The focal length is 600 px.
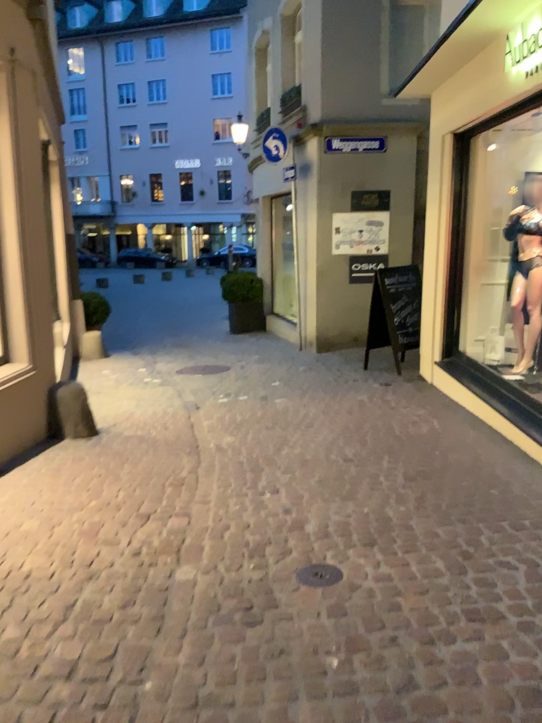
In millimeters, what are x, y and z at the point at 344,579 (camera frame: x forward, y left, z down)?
(2594, -320, 968)

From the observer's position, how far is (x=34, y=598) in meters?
2.47

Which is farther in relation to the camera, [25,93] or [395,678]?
[25,93]

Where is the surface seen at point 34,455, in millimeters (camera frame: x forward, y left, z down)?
(4422, 1728, 740)

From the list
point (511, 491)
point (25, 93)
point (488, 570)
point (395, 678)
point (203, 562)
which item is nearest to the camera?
point (395, 678)

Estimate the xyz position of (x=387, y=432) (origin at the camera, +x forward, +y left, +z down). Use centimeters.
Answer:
(471, -91, 61)

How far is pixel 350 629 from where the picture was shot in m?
2.23

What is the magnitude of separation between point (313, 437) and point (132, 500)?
1.59m

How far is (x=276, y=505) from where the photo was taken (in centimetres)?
344

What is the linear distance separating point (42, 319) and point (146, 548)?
2.37 meters

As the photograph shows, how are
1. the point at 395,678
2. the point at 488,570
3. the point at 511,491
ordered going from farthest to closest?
the point at 511,491, the point at 488,570, the point at 395,678

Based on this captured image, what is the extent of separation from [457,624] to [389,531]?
2.69ft

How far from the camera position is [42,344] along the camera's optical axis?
463 centimetres

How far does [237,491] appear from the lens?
3.67 meters

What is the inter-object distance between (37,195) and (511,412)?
3.99 meters

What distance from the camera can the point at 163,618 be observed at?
92.3 inches

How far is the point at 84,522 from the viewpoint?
10.6ft

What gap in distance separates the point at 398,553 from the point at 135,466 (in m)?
2.03

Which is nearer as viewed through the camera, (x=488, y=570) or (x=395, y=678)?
(x=395, y=678)

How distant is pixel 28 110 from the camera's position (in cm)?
447

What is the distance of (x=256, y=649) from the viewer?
2.13 m

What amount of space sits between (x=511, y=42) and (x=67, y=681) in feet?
14.1
